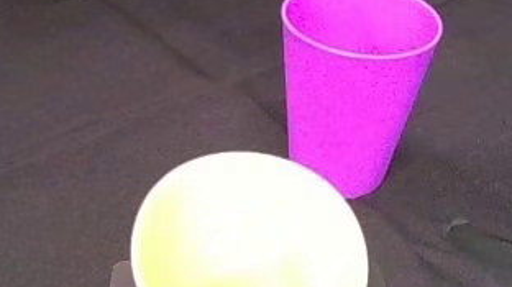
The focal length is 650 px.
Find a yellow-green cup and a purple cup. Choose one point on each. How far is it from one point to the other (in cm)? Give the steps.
Yellow-green cup: at (250, 256), depth: about 18.1 cm
Purple cup: at (358, 36), depth: about 29.0 cm
Offset in the image plane: about 8.9 cm
Depth offset = 29.0 - 18.1 = 10.9 cm
Straight-line distance = sqrt(offset in the image plane^2 + depth offset^2) = sqrt(8.9^2 + 10.9^2) = 14.1 cm
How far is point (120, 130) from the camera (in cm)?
32.8
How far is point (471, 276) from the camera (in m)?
0.253
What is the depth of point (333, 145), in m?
0.266
